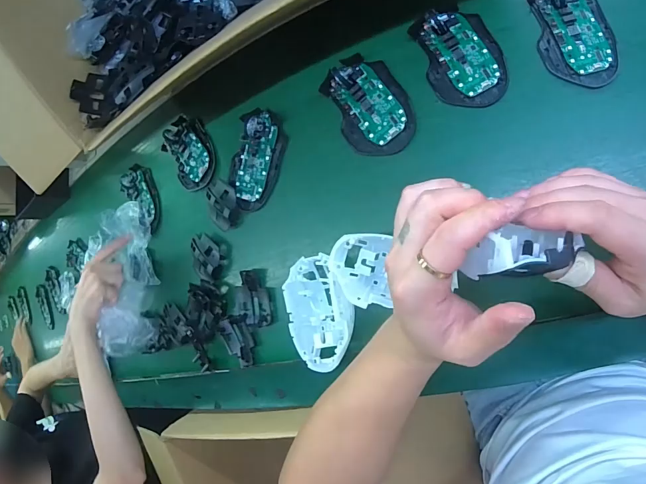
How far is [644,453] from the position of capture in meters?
0.22

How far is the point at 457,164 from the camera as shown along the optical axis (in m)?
0.37

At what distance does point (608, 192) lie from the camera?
19.8cm

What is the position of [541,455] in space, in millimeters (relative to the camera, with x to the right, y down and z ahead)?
(193, 197, 299)

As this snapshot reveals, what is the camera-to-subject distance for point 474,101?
346mm

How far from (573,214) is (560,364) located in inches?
7.22

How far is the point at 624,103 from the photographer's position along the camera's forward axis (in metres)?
0.27

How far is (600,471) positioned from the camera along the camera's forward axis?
240 mm

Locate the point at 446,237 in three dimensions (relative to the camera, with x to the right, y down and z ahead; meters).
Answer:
(0.066, -0.003, 0.215)

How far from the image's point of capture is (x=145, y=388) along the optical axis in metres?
0.63

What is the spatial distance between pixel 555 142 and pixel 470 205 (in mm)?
161

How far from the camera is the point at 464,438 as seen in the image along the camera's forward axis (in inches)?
17.73

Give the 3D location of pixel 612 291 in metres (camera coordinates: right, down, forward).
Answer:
(0.173, 0.028, 0.201)

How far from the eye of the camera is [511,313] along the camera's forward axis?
18.7 cm

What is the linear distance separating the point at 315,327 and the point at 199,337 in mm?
200
